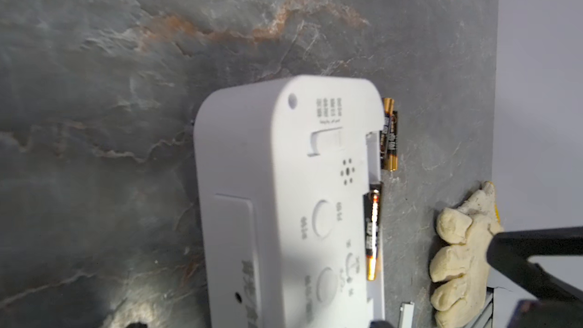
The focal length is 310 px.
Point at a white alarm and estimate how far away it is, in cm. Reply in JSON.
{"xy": [285, 136], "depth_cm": 9.1}
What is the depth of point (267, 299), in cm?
9.8
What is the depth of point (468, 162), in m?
0.436
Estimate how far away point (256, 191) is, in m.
0.094
